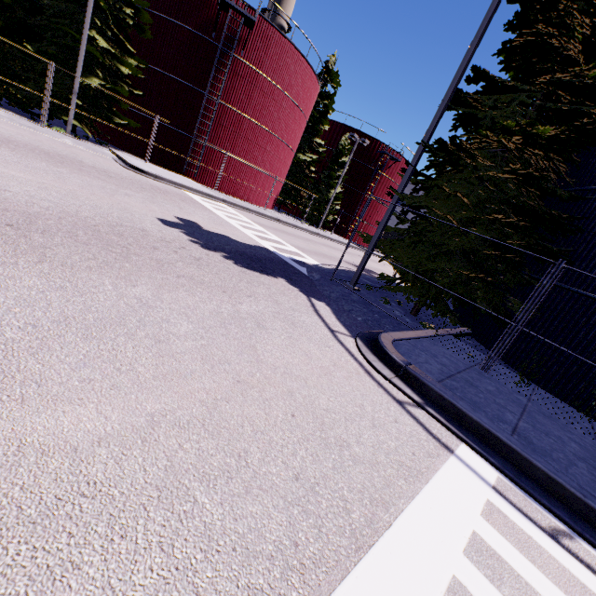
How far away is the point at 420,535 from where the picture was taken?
103 inches

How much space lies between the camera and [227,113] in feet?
74.0

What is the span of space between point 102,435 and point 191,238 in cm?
681

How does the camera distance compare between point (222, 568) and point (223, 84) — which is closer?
point (222, 568)

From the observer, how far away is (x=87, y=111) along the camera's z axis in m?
18.5

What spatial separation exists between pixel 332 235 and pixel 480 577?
114ft

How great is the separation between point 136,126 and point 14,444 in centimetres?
2356

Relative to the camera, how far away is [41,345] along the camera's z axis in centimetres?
278

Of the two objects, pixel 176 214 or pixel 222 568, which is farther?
pixel 176 214

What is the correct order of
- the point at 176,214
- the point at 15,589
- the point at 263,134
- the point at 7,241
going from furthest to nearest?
the point at 263,134
the point at 176,214
the point at 7,241
the point at 15,589

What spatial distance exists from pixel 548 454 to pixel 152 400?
5.64 meters

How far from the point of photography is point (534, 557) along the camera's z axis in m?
2.92

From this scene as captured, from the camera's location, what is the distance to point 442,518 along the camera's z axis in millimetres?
2895

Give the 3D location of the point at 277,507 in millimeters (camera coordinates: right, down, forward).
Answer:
(-155, 1621, 2301)

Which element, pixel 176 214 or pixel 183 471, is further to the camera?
pixel 176 214

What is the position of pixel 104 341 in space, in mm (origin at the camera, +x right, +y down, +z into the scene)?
(-2061, 462, 3178)

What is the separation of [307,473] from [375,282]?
1275 centimetres

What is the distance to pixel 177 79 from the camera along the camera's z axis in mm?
21047

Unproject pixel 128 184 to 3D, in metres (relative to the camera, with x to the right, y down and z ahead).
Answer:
(-6.65, -4.43, 11.66)

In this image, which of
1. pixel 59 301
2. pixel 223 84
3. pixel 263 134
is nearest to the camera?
pixel 59 301

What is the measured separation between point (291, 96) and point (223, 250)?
22.4 metres

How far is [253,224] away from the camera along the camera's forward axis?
1614 cm

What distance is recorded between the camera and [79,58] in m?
15.5
